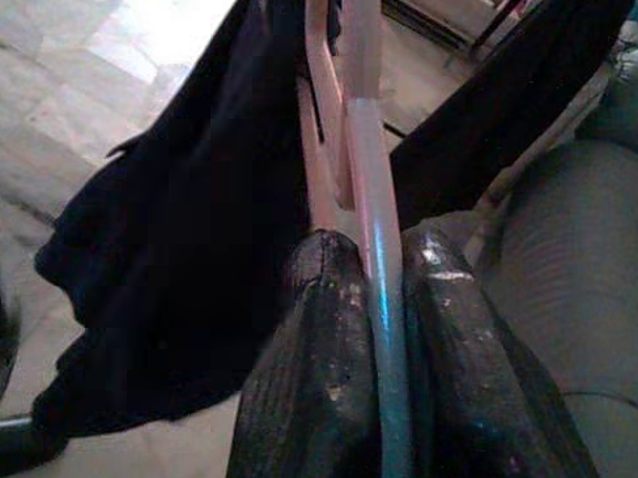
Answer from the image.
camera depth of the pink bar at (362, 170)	8.7cm
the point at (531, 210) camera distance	82.2cm
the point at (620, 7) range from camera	70.0cm
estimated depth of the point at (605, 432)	49.1cm
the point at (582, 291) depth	62.9cm
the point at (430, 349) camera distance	6.5cm
